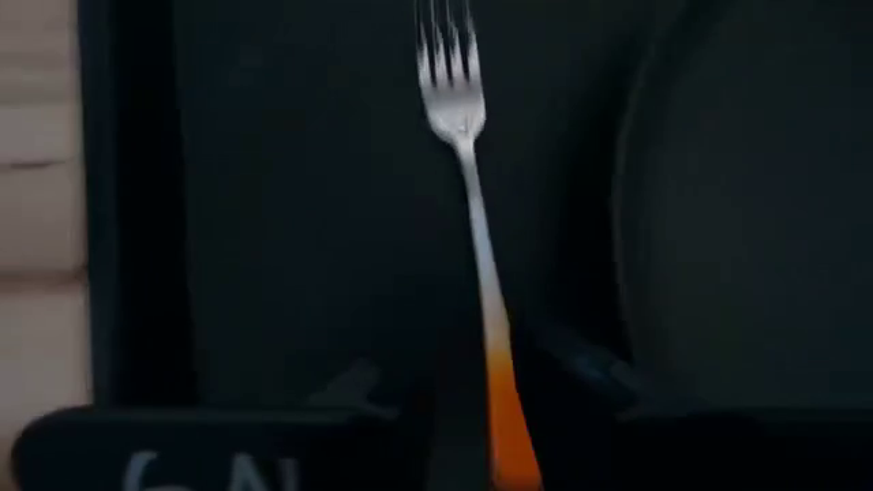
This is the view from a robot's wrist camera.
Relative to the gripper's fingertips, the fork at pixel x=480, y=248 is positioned 0 inches right, 0 inches up and 2 inches forward.
